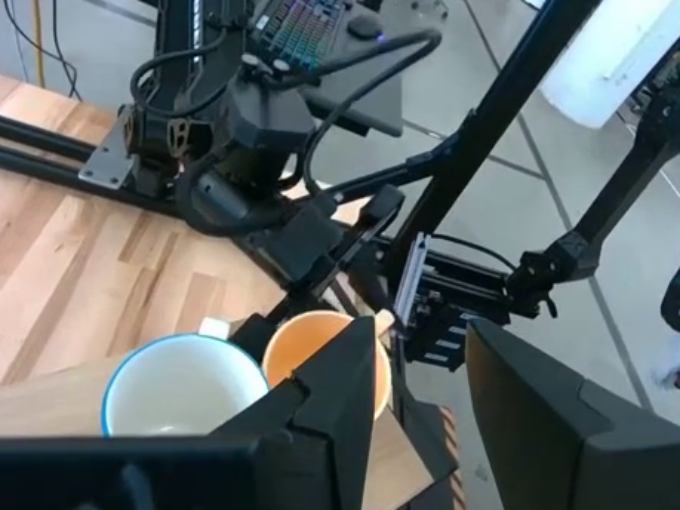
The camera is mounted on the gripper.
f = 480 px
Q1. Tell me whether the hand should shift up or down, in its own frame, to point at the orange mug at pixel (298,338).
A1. In the gripper's own frame, the vertical direction toward the orange mug at pixel (298,338) is down.

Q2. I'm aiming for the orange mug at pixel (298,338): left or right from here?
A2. To bring the tool in line with the orange mug at pixel (298,338), nudge it left.

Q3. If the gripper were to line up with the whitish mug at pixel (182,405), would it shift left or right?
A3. In the photo, the whitish mug at pixel (182,405) is found to the left of the gripper.

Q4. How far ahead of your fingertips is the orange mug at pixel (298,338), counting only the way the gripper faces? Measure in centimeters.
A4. Along the tool axis, the orange mug at pixel (298,338) sits beyond the tool tip by 19.5 cm.

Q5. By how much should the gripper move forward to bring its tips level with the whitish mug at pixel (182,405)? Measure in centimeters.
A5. Along the gripper's pointing direction, the whitish mug at pixel (182,405) lies ahead of the fingertips by 14.7 cm.

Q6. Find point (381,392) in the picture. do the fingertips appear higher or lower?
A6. The fingertips are higher in the picture.

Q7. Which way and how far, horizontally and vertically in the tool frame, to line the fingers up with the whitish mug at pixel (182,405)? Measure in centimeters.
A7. To center the whitish mug at pixel (182,405) on the tool axis, the gripper moves 13.1 cm left and 13.2 cm down.

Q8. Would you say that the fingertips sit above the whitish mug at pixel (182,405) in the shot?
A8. Yes.

